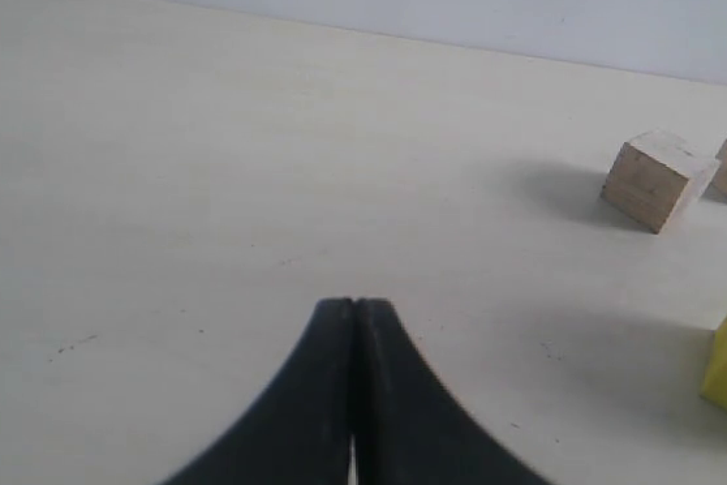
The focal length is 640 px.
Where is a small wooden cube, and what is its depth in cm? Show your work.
Position in the image: (655, 177)
Edges: (634, 218), (681, 138)
Size in the image = sqrt((681 - 634)**2 + (218 - 138)**2) = 93 px
Physical size ~ 6.8 cm
Depth = focal length * physical size / size in the image = 640 * 6.8 / 93 = 46.8 cm
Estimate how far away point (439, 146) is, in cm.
50.8
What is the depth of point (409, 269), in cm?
38.9
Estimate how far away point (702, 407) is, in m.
0.34
